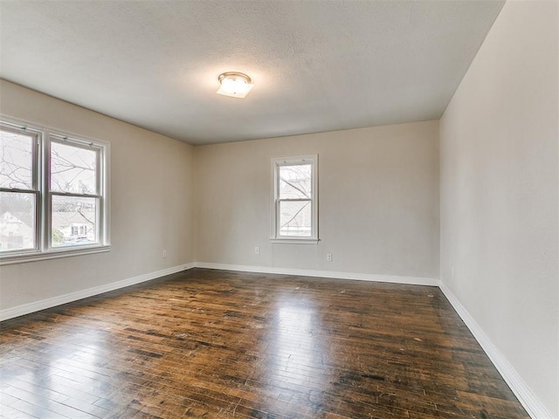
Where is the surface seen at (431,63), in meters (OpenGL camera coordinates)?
(1.45, 1.40, -2.71)

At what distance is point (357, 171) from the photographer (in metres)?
4.85

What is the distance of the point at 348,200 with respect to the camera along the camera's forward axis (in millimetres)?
4891

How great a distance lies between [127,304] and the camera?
11.7 feet

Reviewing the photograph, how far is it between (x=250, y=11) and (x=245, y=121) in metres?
2.48

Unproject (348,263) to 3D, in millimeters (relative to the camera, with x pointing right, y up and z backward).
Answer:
(1202, -930, -4879)

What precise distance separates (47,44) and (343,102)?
3.07 m

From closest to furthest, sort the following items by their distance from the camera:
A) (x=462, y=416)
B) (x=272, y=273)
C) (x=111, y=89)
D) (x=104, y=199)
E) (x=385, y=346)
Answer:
(x=462, y=416)
(x=385, y=346)
(x=111, y=89)
(x=104, y=199)
(x=272, y=273)

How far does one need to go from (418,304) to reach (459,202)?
134 cm

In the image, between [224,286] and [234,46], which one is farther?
[224,286]

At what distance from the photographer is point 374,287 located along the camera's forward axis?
14.1ft

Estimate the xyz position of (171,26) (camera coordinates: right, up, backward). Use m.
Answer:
(-0.83, 1.40, -2.16)

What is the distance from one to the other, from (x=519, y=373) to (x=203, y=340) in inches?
91.5

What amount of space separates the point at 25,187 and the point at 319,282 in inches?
161

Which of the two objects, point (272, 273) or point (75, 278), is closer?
point (75, 278)

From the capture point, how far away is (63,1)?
6.24 ft

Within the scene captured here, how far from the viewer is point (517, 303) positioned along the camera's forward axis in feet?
5.88

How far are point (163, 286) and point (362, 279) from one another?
10.6 feet

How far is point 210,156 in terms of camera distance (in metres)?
5.89

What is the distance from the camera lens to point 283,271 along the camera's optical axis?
17.4 feet

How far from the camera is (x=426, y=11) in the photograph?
200cm

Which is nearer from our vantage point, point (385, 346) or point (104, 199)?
point (385, 346)

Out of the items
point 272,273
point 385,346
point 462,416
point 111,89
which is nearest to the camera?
point 462,416
